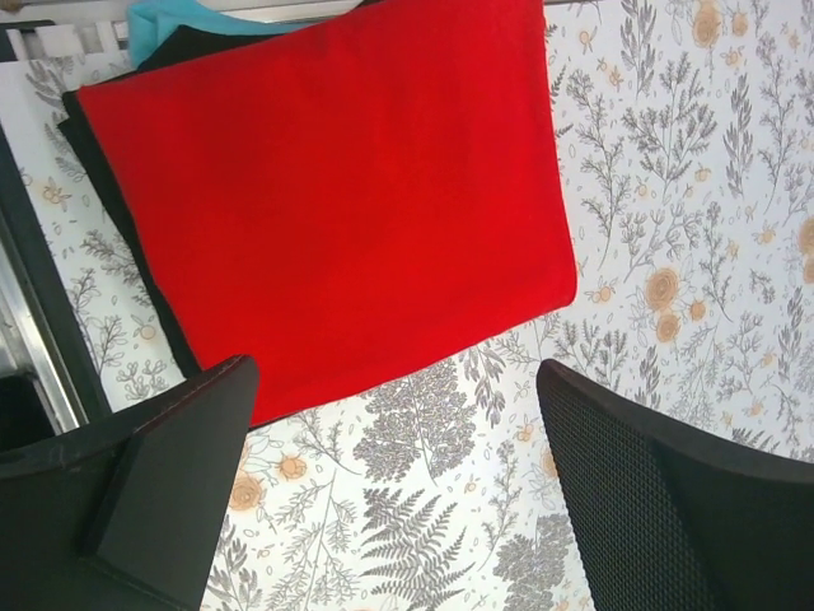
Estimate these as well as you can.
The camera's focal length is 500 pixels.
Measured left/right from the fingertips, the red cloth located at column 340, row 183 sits 1.2 inches left.
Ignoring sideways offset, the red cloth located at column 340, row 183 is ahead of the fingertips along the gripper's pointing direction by 6.0 inches.
